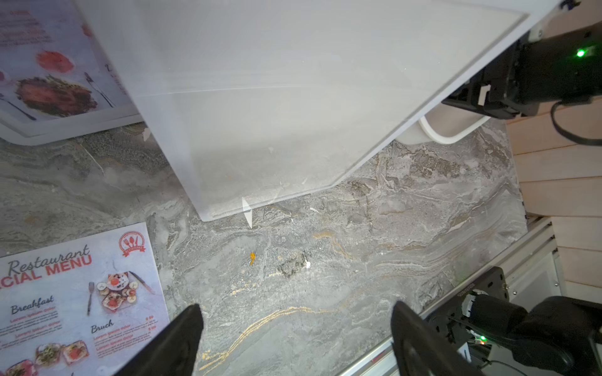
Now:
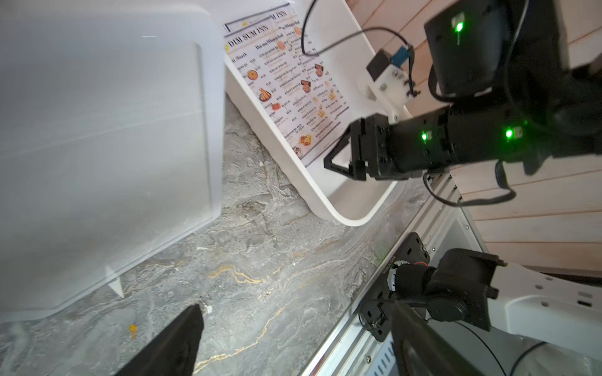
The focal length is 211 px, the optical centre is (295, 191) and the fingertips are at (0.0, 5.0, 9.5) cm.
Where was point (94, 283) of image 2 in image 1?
[234, 209]
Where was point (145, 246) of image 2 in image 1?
[272, 192]
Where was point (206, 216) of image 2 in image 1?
[322, 182]
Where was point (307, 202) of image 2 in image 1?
[406, 199]
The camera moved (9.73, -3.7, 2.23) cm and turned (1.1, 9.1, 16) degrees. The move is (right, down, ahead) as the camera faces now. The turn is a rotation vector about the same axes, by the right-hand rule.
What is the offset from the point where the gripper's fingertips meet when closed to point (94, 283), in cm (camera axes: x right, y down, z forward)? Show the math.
In image 1: (234, 209)
Lens distortion: small
Corrected for the turn = (234, 209) rotated by (-1.1, -9.1, -16) degrees = (204, 236)
Parallax in x = 204 - 94 = 110 px
Pixels from centre = 204 - 295 = -91 px
Depth = (focal length × move right - pixels from centre × move ahead) / parallax = (211 × 9.73 - (-91) × 2.23) / 110 = (2053.03 - (-202.93)) / 110 = 2255.96 / 110 = 20.5 cm
Right of the camera ≈ -19.6 cm
Down from the camera ≈ 8.3 cm
Offset = (right, down, depth) - fingertips = (-19.6, 8.3, 20.5) - (0.0, 5.0, 9.5) = (-19.6, 3.3, 11.0) cm
Between the fingers? no
